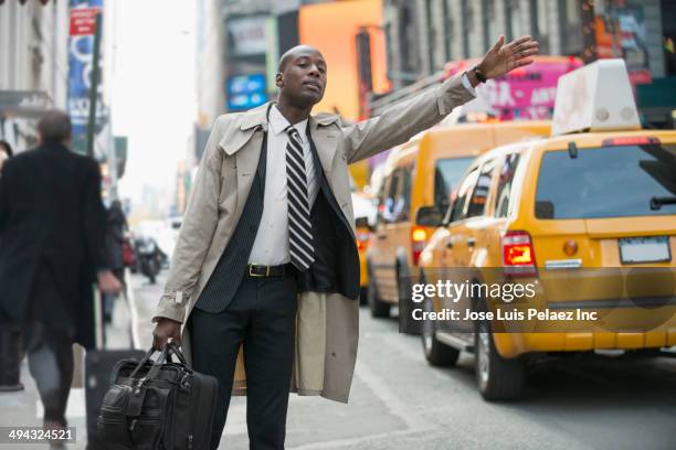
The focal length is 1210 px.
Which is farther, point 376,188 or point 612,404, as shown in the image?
point 376,188

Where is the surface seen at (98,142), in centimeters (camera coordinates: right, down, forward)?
(-801, -276, 4050)

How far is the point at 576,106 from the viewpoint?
9.41 m

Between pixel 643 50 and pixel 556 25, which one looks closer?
pixel 643 50

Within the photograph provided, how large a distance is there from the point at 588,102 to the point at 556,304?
94.7 inches

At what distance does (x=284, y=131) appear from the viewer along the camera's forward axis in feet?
15.4

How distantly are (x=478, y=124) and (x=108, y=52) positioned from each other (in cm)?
5201

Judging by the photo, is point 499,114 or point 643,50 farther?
point 643,50

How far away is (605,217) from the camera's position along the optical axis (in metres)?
7.63

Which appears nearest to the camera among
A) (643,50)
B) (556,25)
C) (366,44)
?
(643,50)

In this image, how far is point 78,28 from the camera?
751 inches

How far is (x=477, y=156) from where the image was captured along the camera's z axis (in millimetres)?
13688

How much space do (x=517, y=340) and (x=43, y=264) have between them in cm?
306

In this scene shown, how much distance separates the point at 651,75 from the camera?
1169 inches

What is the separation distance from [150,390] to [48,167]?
2.44 m

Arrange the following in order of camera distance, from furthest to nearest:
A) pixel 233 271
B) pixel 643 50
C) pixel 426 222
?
pixel 643 50, pixel 426 222, pixel 233 271

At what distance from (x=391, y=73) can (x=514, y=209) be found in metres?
49.1

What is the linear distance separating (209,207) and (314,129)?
20.9 inches

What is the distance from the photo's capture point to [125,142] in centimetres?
4709

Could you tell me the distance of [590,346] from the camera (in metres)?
7.36

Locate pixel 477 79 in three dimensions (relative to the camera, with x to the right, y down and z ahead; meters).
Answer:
(0.54, -0.56, 4.67)

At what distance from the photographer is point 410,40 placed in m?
57.5

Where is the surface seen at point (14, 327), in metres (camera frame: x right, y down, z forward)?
(-1.71, 0.54, 6.39)
